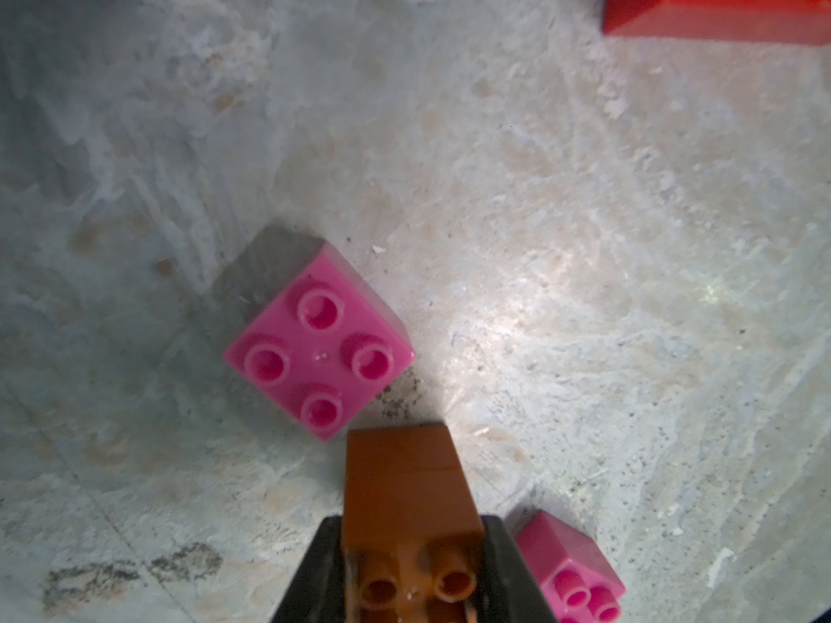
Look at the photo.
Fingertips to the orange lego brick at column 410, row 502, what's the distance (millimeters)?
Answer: 14mm
